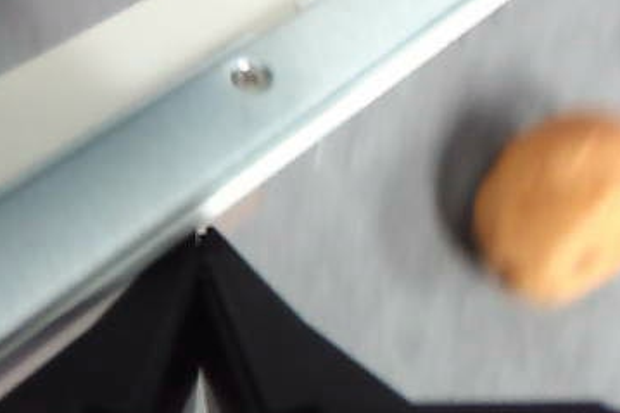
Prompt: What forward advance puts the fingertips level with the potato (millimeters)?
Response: About 137 millimetres along the axis.

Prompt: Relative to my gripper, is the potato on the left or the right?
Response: right

